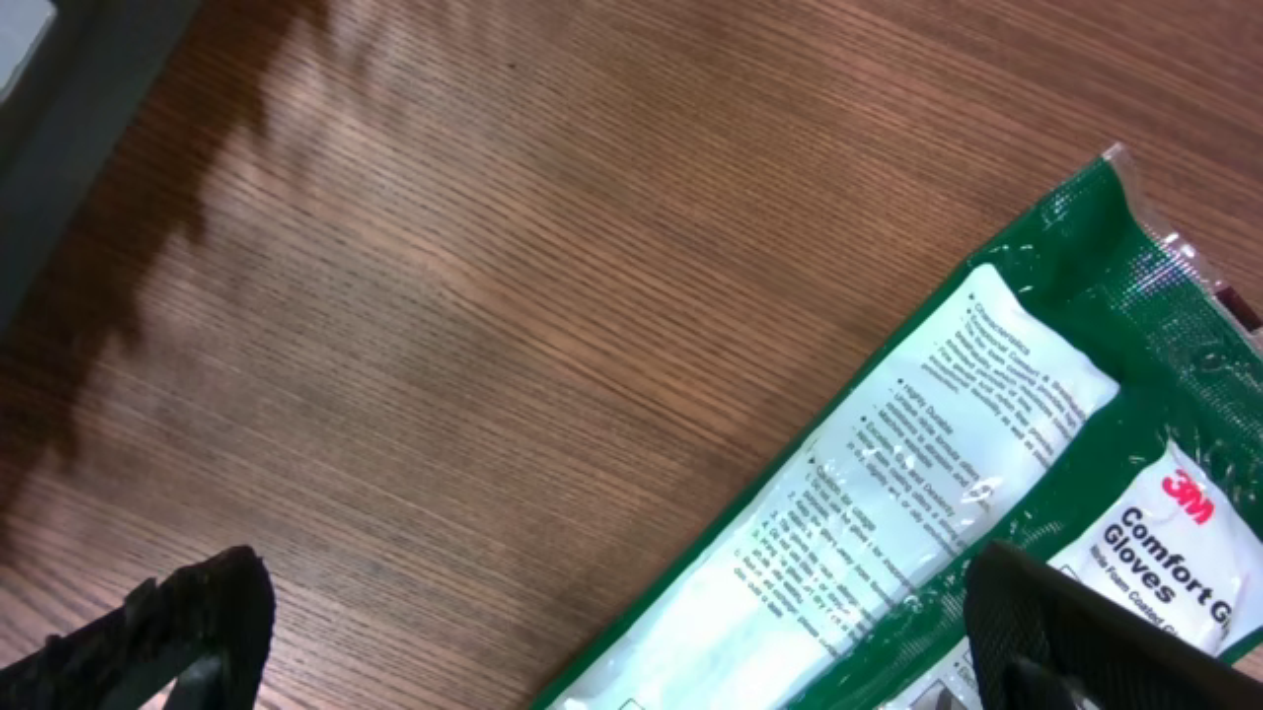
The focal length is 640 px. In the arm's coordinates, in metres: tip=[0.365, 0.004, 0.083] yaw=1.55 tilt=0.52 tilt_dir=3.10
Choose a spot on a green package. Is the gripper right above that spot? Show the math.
Green package: pixel (1058, 391)
Spot straight below the gripper: (623, 491)
Offset right in the image ≈ 0.122 m
Offset up in the image ≈ 0.031 m
Image right, in the arm's axes = (cos(yaw), sin(yaw)) = (cos(1.55), sin(1.55)) = (0.021, 1.000)
Image up, in the arm's axes = (-sin(yaw), cos(yaw)) = (-1.000, 0.021)
Move = offset right × image right + offset up × image up = 0.122 × (0.021, 1.000) + 0.031 × (-1.000, 0.021) = (-0.028, 0.123) m
Goal = tip + move = (0.365, 0.004) + (-0.028, 0.123) = (0.337, 0.127) m
Distance to move = √((-0.028)² + 0.123²) = 0.126 m
Lined up (within 0.02 m)? 0.126 ≥ 0.02, so no
